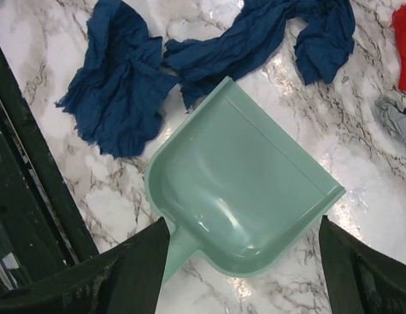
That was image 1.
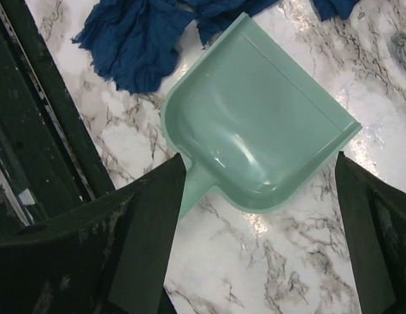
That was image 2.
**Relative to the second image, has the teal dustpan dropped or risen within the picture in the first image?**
dropped

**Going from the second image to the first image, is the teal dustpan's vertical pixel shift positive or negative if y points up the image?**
negative

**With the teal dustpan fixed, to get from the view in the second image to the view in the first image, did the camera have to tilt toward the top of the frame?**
yes

